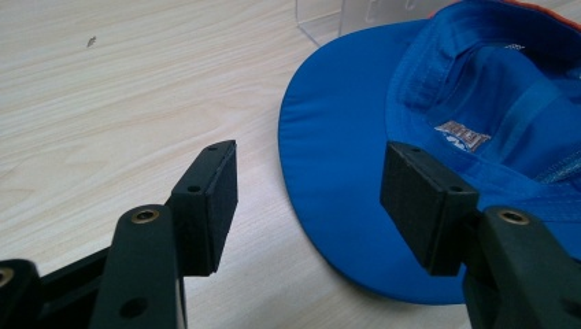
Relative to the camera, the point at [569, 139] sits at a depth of 15.4 cm.
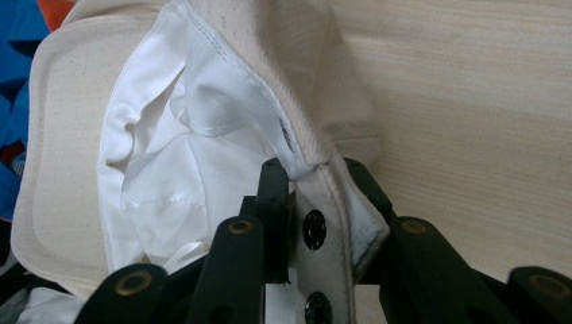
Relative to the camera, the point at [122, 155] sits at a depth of 20.5 cm.
